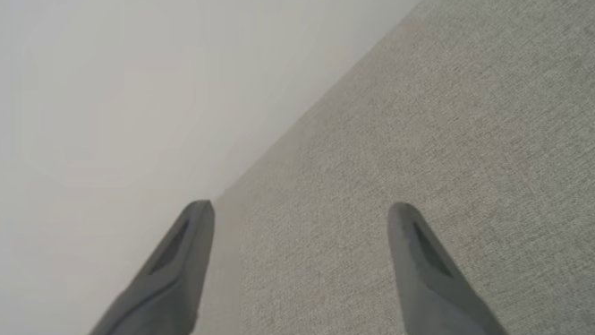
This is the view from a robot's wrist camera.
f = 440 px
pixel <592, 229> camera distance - 160 mm.
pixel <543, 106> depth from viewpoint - 201 mm.
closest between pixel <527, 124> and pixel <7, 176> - Pixel <527, 124>.
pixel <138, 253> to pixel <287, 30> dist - 493 mm.
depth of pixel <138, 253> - 806 mm.
